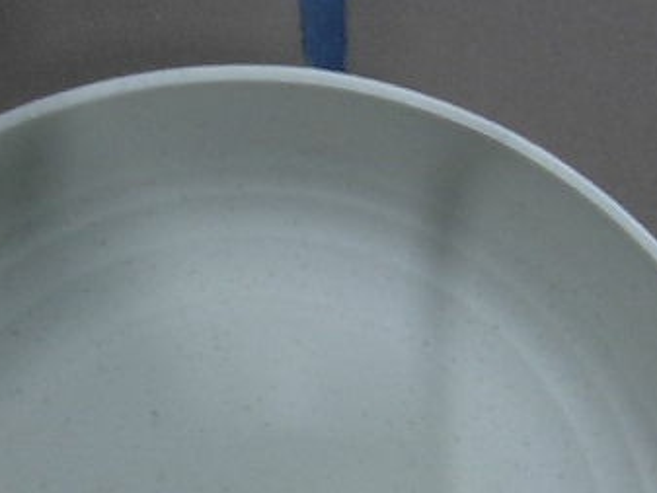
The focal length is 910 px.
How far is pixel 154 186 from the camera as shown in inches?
6.85

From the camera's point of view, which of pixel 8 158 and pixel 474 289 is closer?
pixel 8 158

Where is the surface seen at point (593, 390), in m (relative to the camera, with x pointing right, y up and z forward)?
(0.053, -0.029, 0.179)

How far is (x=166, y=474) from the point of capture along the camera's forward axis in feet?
0.58

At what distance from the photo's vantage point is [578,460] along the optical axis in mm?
180

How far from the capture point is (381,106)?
0.538ft

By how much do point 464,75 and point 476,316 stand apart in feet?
0.17

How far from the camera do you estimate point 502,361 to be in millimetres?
181

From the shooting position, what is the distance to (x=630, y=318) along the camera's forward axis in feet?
0.56

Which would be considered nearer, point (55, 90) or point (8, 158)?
point (8, 158)

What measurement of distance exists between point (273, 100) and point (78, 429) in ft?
0.24

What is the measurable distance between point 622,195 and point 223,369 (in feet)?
0.30

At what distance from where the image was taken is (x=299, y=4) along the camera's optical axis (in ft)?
0.62

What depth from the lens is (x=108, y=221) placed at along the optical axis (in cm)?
17.5

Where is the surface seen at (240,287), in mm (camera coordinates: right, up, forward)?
(-17, -8, 180)

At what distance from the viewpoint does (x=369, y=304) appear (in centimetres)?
18.2

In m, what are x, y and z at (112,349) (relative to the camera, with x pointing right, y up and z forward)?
(-0.042, -0.020, 0.178)

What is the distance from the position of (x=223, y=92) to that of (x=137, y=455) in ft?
0.24

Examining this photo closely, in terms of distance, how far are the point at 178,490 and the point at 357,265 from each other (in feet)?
0.18

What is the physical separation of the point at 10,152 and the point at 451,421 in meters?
0.10
